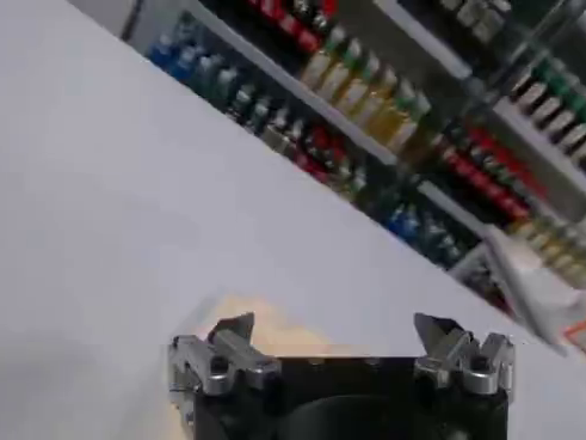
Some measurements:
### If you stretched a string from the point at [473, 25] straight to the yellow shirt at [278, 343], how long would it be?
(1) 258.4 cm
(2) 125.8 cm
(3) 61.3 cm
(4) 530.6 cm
2

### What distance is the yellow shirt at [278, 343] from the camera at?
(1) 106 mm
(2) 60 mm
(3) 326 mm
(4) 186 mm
3

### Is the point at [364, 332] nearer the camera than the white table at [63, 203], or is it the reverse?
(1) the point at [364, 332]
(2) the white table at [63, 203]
2

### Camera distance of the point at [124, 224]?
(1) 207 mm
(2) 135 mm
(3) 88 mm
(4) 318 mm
4

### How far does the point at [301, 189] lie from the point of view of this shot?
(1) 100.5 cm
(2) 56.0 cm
2

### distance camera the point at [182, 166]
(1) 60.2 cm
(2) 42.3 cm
2

